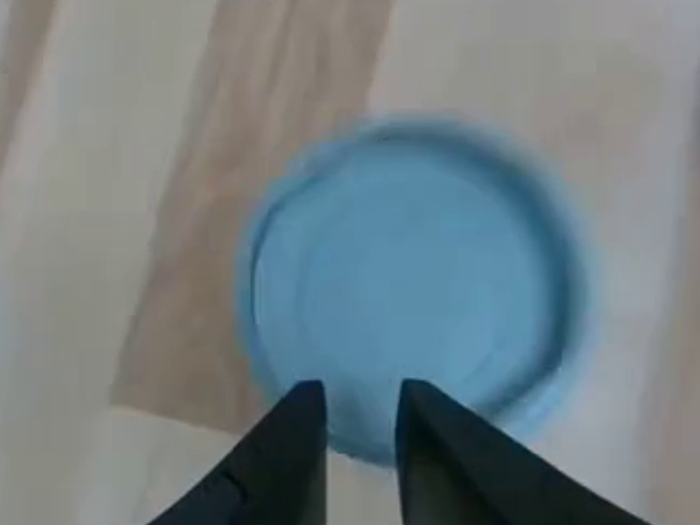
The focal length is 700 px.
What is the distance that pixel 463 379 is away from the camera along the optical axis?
12.6 cm

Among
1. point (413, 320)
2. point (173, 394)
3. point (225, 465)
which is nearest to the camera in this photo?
point (225, 465)

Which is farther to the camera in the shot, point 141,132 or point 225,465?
point 141,132

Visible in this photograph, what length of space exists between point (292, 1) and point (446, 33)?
0.136ft

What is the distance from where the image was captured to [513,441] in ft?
0.270

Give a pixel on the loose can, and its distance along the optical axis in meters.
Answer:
(415, 301), 0.127 meters

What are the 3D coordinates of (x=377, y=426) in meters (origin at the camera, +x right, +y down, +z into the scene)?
(0.004, 0.029, 0.123)

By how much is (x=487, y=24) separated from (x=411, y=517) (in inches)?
5.52

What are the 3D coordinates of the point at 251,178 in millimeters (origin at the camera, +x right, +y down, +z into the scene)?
(-26, -21, 181)

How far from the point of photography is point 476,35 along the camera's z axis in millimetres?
191

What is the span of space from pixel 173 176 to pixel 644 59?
0.127 metres

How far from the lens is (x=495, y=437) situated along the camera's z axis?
0.274ft

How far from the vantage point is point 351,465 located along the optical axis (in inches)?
6.71

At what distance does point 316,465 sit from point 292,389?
0.93 inches

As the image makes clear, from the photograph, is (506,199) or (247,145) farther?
(247,145)

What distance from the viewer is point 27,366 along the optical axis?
169mm

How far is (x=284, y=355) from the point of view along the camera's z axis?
0.124m

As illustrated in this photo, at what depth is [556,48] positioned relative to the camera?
192 mm
